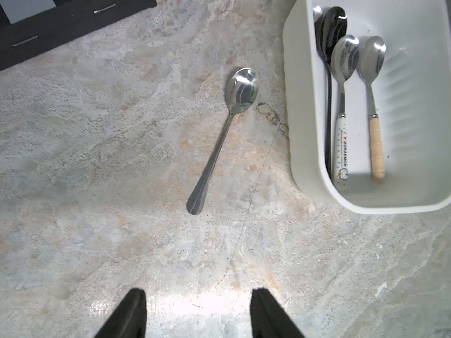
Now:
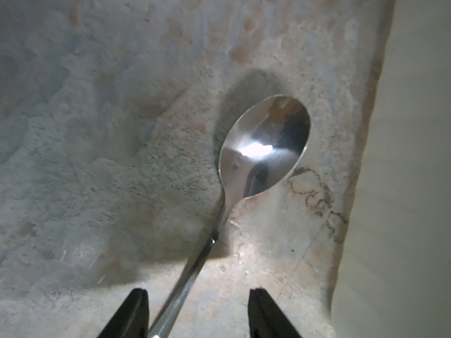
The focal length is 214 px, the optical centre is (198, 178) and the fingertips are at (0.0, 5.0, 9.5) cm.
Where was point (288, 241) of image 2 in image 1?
[262, 136]
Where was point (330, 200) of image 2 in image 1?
[278, 117]
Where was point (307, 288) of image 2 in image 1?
[277, 163]
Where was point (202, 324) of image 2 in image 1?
[226, 178]
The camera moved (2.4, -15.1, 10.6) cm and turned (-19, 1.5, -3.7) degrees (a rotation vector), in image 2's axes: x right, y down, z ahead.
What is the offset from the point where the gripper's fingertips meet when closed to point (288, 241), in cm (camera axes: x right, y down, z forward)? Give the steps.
Same point in image 1: (262, 136)
Lens distortion: small
With the camera's turn undone = (262, 136) rotated by (19, -1.5, 3.7) degrees = (269, 60)
Shift in y = 60 - 241 = -181 px
Pixels from centre = 60 - 178 = -118 px
Depth = (focal length * move down - pixels from centre * move ahead) / shift = (214 * (-15.1) - (-118) * 10.6) / (-181) = (-3231.4 - (-1250.8)) / (-181) = -1980.6 / (-181) = 10.9 cm
Right of the camera ≈ 4.6 cm
Down from the camera ≈ 3.0 cm
From the fingertips = (right, down, depth) - fingertips = (4.6, 3.0, 10.9) - (0.0, 5.0, 9.5) = (4.6, -2.0, 1.4) cm
Would the fingertips close on that exact spot? no
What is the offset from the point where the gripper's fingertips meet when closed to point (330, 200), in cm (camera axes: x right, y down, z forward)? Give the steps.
Same point in image 1: (278, 117)
Lens distortion: small
With the camera's turn undone = (278, 117) rotated by (19, -1.5, 3.7) degrees = (291, 36)
Shift in y = 36 - 200 = -164 px
Pixels from centre = 36 - 178 = -142 px
Depth = (focal length * move down - pixels from centre * move ahead) / shift = (214 * (-15.1) - (-142) * 10.6) / (-164) = (-3231.4 - (-1505.2)) / (-164) = -1726.2 / (-164) = 10.5 cm
Right of the camera = (x - centre x) * depth / focal length = (330 - 198) * 10.5 / 214 = 6.5 cm
Down from the camera = (y - centre y) * depth / focal length = (200 - 178) * 10.5 / 214 = 1.1 cm
From the fingertips = (right, down, depth) - fingertips = (6.5, 1.1, 10.5) - (0.0, 5.0, 9.5) = (6.5, -3.9, 1.0) cm
Would the fingertips close on that exact spot? no
